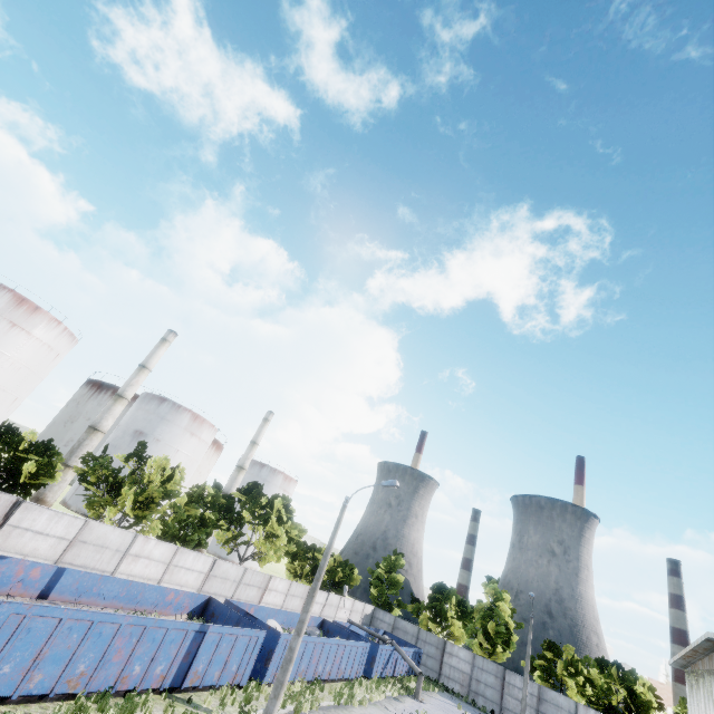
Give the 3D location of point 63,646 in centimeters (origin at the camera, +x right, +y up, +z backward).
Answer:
(-858, -845, -1041)

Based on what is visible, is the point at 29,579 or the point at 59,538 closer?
the point at 29,579

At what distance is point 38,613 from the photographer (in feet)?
32.4

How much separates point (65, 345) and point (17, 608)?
41611 mm

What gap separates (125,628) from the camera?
11.9 meters

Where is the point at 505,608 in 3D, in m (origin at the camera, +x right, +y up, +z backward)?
(15.76, -26.62, -37.78)

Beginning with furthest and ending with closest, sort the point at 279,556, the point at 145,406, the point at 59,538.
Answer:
the point at 145,406
the point at 279,556
the point at 59,538

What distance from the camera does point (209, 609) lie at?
19125mm

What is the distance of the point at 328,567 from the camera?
3378 centimetres

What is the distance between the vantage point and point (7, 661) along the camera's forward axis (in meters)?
9.39

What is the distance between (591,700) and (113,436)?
2476 inches

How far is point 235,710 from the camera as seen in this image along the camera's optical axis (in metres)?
14.3

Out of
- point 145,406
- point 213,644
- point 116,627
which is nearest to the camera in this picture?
point 116,627

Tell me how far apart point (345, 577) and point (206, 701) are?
2940 centimetres

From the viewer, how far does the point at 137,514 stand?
19984 millimetres

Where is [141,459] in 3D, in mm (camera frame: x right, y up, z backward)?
(-13776, -6514, -22781)

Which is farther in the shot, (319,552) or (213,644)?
(319,552)

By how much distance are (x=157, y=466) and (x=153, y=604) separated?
7635mm

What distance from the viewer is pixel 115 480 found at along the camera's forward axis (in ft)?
71.8

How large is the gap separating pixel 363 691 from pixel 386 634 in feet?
51.5

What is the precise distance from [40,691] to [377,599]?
140 ft

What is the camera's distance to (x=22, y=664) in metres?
9.66
